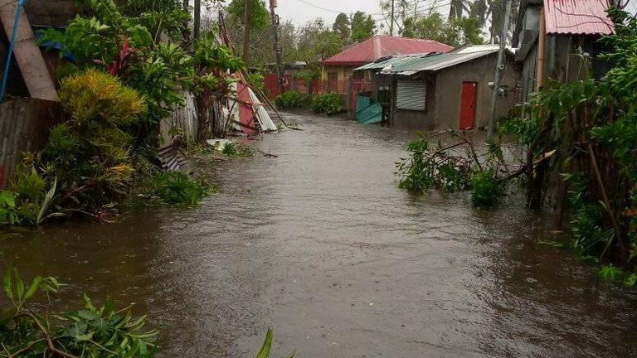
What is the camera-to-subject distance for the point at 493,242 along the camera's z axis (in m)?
7.09

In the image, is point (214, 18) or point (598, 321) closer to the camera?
point (598, 321)

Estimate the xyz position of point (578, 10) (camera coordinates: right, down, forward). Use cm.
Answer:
(548, -356, 1309)

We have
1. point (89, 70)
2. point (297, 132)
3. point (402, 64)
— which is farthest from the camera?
point (402, 64)

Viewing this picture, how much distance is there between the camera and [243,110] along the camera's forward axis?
20.4 m

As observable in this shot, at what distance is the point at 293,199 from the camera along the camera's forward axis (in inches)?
371

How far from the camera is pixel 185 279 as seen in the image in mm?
5480

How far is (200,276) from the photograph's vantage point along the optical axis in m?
5.58

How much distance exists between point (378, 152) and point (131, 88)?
9112mm

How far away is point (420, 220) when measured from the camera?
809 centimetres

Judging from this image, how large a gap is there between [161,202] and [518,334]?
5.58 m

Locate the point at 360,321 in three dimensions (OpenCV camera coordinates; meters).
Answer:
(0.31, 1.05, 4.54)

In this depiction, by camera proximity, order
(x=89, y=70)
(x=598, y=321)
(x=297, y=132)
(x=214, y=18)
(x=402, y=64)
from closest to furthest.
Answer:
(x=598, y=321)
(x=89, y=70)
(x=297, y=132)
(x=402, y=64)
(x=214, y=18)

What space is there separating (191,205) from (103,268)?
2947 mm

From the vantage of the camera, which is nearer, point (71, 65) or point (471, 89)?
point (71, 65)

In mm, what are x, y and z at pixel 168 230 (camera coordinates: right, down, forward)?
(-1737, 602, 7203)

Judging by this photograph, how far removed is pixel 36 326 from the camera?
3.53 m

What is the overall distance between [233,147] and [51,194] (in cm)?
850

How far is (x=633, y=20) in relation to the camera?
5.78 metres

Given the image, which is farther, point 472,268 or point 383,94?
point 383,94

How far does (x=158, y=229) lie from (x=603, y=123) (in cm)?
499

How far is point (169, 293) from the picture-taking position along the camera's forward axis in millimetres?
5090

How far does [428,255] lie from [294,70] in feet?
130
